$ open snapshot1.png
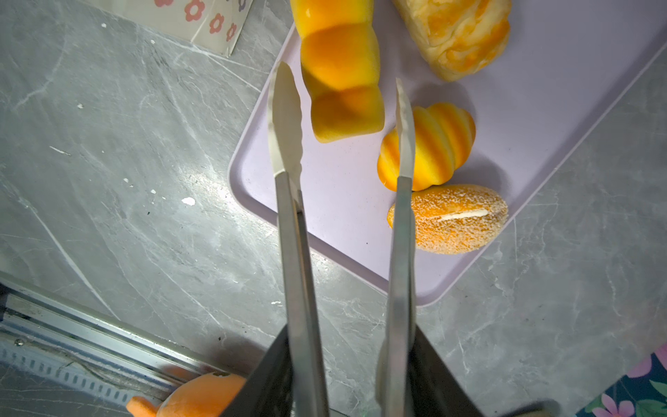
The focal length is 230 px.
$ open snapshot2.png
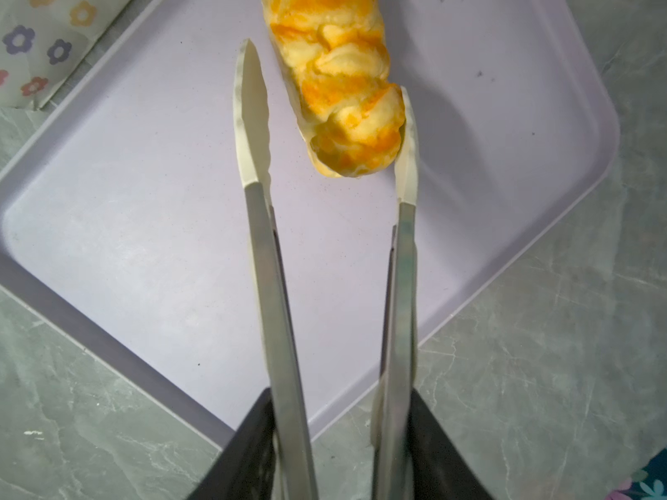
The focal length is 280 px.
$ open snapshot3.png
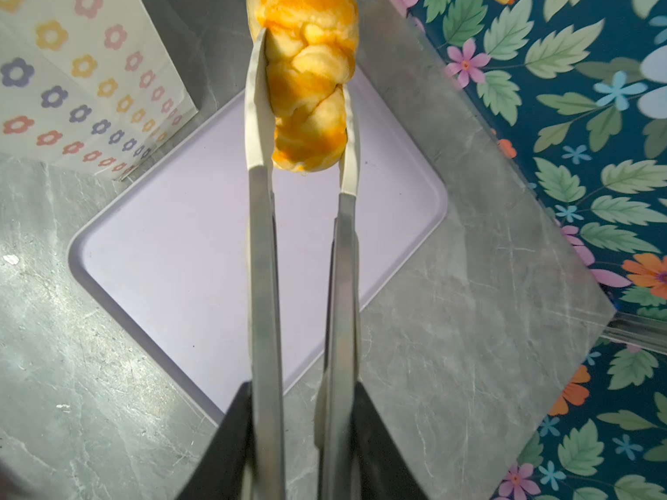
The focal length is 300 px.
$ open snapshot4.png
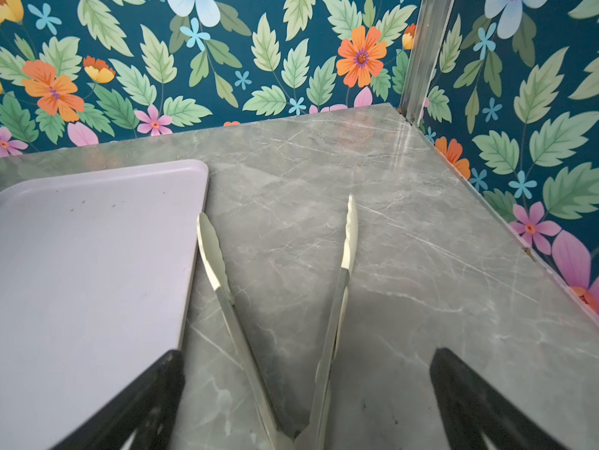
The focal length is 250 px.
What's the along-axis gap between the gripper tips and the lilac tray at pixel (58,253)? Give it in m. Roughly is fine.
0.16
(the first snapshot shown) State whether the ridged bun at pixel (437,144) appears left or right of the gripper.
right
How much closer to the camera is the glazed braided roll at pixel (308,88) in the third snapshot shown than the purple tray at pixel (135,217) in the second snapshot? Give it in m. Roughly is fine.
0.05
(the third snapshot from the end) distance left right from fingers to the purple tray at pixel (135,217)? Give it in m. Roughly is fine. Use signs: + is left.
0.13
